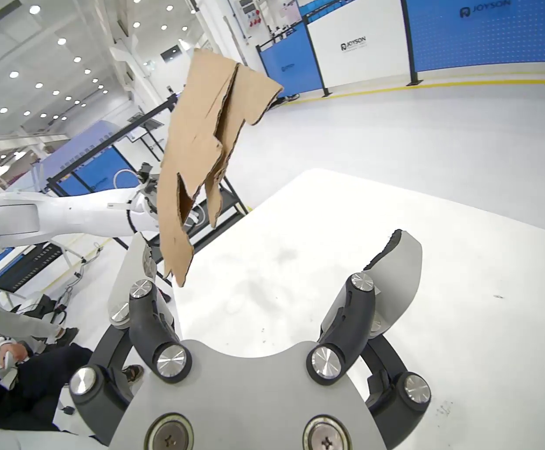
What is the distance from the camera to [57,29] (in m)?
3.02

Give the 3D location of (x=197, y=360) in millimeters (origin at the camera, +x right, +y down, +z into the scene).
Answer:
(-22, 39, 59)

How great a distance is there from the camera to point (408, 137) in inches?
72.25

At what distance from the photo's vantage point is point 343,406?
0.166 feet

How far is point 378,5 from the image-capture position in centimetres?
215.3

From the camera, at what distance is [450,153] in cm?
150.2

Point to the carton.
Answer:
(201, 168)

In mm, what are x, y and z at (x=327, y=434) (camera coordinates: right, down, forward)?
(12, 47, 46)

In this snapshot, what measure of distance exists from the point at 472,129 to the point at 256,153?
2.38m

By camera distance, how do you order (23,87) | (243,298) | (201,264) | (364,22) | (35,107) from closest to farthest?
(243,298) → (201,264) → (364,22) → (23,87) → (35,107)

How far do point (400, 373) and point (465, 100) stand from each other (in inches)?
105.38

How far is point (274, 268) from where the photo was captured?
48.2cm

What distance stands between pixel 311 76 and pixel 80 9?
14.109ft

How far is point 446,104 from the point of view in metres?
1.90

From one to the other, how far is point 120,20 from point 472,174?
660.7 cm

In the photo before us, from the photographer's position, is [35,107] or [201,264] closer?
[201,264]

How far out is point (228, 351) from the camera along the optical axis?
1.270ft

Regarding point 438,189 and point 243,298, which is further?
point 438,189
